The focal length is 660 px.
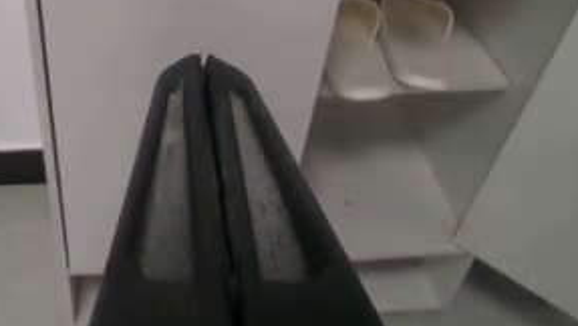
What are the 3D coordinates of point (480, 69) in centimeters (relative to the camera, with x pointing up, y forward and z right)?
(10.0, 74.2, 19.4)

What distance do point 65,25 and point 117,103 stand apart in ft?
0.296

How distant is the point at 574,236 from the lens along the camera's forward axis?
735 mm

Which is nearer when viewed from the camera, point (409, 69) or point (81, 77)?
point (81, 77)

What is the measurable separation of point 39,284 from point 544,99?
0.612 meters

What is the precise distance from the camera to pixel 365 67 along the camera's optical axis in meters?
0.688

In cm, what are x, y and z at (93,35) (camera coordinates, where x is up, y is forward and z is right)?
(9.4, 46.9, -14.3)

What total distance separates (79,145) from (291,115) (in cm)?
18.6

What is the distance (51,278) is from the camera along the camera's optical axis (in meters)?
0.834

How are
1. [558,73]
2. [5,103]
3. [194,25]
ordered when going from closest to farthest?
[194,25] < [558,73] < [5,103]

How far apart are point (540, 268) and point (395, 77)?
0.875 ft

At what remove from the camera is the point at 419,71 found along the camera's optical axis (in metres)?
0.695

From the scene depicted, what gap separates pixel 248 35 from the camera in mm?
513

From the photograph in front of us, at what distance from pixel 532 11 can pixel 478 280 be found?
0.427m

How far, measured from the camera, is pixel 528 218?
752mm

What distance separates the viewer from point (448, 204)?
867 millimetres

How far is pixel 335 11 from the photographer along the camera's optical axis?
52.1 cm

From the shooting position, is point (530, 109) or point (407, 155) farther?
point (407, 155)

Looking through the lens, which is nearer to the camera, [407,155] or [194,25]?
[194,25]

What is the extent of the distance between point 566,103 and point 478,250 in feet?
0.727

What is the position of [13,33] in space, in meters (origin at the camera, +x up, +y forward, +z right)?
(0.153, 0.734, -0.325)

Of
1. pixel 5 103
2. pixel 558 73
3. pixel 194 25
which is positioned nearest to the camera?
pixel 194 25

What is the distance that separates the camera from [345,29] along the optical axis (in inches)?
28.05
